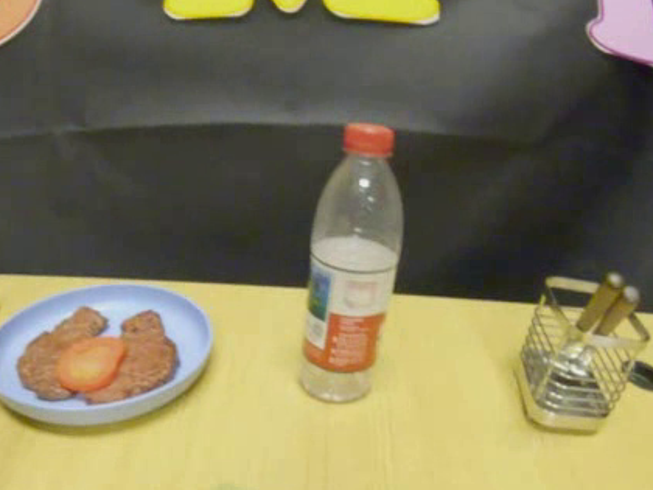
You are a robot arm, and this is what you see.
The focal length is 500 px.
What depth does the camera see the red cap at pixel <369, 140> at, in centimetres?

33.4 cm.

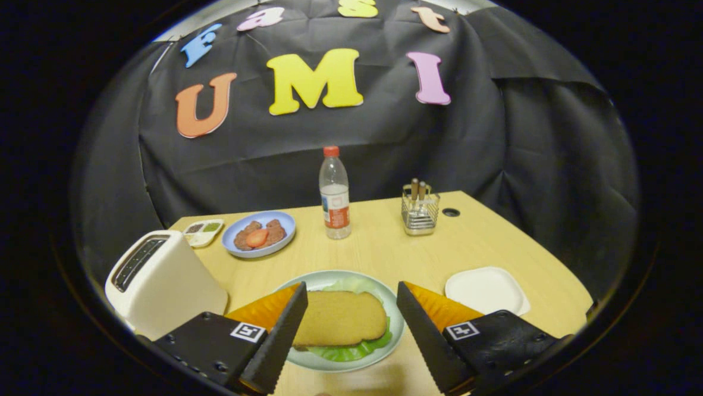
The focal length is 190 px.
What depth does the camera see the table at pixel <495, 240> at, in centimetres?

37.1 cm.

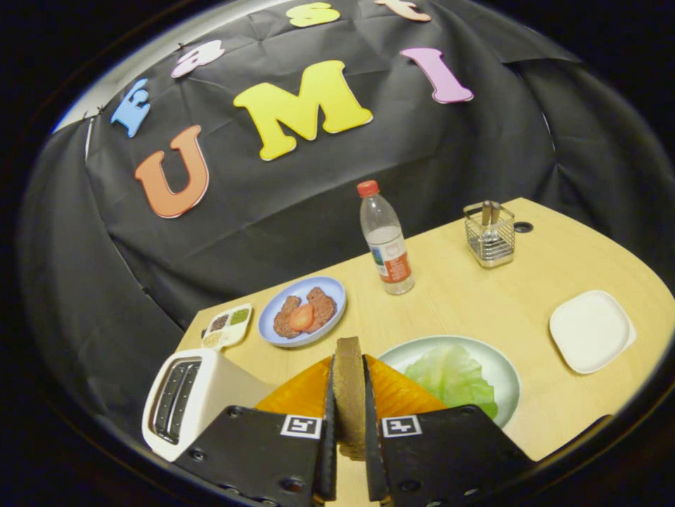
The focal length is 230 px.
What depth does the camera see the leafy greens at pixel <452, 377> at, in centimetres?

19.7 cm.

